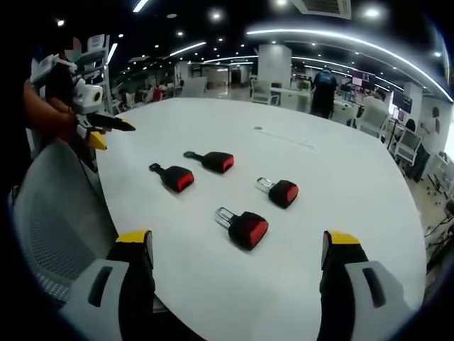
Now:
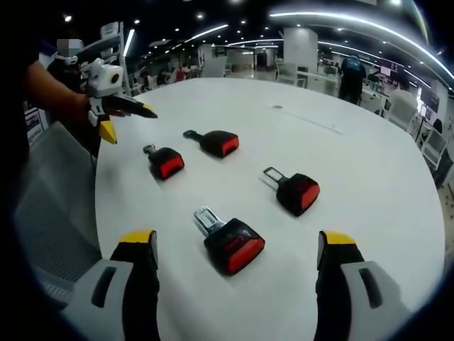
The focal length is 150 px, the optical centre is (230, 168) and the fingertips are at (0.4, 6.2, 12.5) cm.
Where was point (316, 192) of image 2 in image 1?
[296, 191]
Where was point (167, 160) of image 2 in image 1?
[180, 176]
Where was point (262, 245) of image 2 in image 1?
[266, 227]
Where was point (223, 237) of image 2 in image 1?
[242, 222]
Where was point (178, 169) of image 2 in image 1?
[189, 183]
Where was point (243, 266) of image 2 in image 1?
[256, 243]
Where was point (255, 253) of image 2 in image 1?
[263, 232]
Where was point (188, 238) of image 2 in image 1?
[211, 230]
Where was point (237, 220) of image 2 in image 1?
[248, 212]
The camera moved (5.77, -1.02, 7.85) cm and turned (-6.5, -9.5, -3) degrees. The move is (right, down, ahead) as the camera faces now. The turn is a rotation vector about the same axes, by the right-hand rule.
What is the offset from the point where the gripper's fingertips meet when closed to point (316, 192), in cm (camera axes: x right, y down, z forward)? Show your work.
In image 1: (296, 191)
Lens distortion: too large to triangulate
Estimated depth ≈ 18.2 cm
Right of the camera ≈ 11.9 cm
Down from the camera ≈ 3.3 cm
From the fingertips = (right, down, depth) − fingertips = (11.9, 3.3, 18.2) − (0.4, 6.2, 12.5) = (11.5, -2.9, 5.7) cm
If I closed now, would that point be between the fingertips? no
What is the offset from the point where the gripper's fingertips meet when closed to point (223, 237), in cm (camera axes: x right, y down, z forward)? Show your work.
In image 1: (242, 222)
Lens distortion: small
Without the rotation = (242, 222) rotated by (6.5, 9.5, 3) degrees = (264, 206)
Disparity in x = 264 − 223 = 41 px
Pixels from centre = 264 − 230 = 34 px
Depth = (focal length × move right − pixels from centre × move ahead) ÷ disparity = (150 × 5.77 − 34 × 7.85) ÷ 41 = (865.5 − 266.9) ÷ 41 = 598.6 ÷ 41 = 14.6 cm
Right of the camera ≈ -0.7 cm
Down from the camera ≈ 7.3 cm
From the fingertips = (right, down, depth) − fingertips = (-0.7, 7.3, 14.6) − (0.4, 6.2, 12.5) = (-1.1, 1.1, 2.1) cm
If I closed now, would that point be between the fingertips? no
